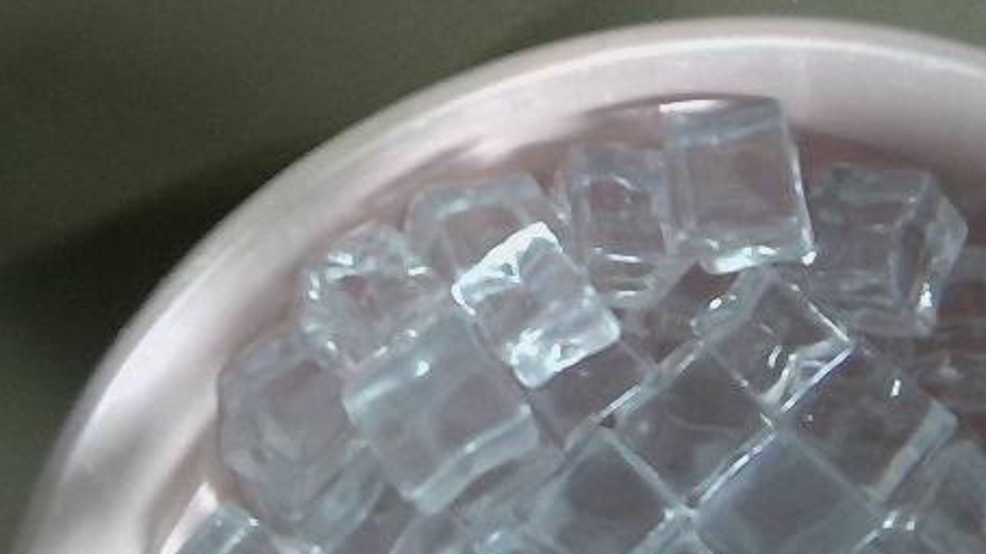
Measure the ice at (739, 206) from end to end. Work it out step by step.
Actual span: about 2.8 cm
Edge pixels: (723, 103), (749, 264)
Span in pixels = sqrt((749 - 723)^2 + (264 - 103)^2) = 163 px
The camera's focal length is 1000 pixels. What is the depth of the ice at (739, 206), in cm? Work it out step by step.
Distance from the camera = focal length * actual span / span in pixels = 1000 * 2.8 / 163 = 17.2 cm
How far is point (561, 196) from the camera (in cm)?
17.4
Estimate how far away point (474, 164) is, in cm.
17.5
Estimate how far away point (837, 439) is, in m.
0.171
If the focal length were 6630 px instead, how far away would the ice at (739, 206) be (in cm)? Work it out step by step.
Distance from the camera = focal length * actual span / span in pixels = 6630 * 2.8 / 163 = 113.9 cm
